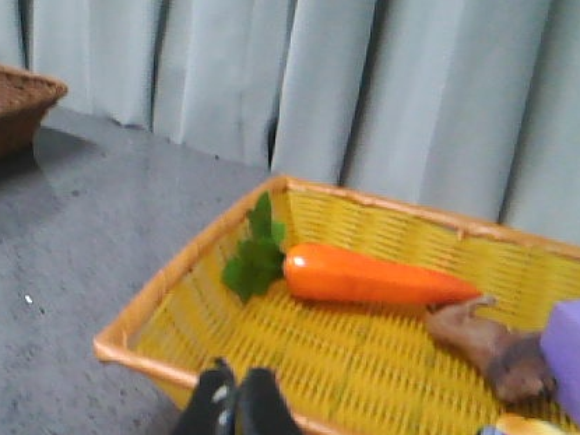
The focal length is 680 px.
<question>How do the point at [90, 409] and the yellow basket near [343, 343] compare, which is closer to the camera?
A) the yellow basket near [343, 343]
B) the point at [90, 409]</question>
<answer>B)</answer>
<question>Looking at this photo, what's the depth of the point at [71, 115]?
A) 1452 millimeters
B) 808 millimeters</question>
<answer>B)</answer>
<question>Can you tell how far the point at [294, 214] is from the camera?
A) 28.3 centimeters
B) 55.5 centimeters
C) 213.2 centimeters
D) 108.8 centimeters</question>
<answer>B)</answer>
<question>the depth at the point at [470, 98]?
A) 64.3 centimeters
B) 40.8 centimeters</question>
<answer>A)</answer>
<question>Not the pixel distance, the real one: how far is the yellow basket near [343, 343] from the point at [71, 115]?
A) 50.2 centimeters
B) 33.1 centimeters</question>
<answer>A)</answer>
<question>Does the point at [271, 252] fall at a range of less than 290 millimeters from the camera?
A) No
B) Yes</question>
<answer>A)</answer>
